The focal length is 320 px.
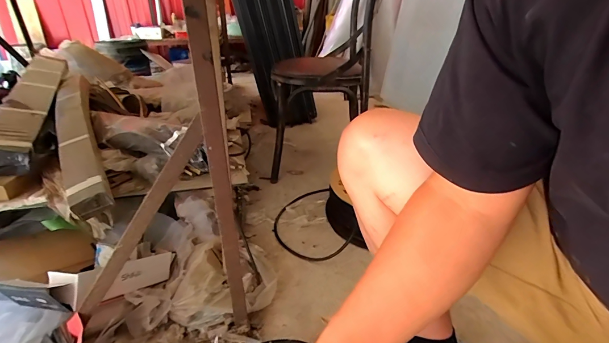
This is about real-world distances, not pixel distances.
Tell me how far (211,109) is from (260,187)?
88.2 cm

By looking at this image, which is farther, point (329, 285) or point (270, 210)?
point (270, 210)

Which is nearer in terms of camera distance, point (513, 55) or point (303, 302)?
point (513, 55)

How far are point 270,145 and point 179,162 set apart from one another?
4.109 feet

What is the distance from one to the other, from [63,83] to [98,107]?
19.5 cm

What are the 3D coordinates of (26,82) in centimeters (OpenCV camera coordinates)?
(-111.7, -36.0, 129.8)

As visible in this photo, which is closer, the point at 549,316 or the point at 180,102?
the point at 549,316

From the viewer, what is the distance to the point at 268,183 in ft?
4.56

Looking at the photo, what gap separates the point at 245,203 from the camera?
122.7 centimetres

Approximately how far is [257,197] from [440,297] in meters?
0.99

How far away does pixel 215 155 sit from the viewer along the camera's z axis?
1.717ft

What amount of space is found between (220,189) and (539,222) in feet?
1.51

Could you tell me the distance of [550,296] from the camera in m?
0.38

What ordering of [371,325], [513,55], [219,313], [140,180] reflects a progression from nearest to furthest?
[513,55] < [371,325] < [219,313] < [140,180]

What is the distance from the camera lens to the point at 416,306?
0.34 m

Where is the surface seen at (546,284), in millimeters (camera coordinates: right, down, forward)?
(290, 135, 386)

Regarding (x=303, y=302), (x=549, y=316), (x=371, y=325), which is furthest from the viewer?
(x=303, y=302)

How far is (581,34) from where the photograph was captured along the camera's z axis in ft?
0.62

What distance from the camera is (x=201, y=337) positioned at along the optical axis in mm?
714

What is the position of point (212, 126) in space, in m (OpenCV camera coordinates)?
(-0.143, -0.070, 0.499)

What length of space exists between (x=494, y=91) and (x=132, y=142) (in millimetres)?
919

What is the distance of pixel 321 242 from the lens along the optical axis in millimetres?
1010

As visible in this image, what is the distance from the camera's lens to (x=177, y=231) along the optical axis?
0.96m
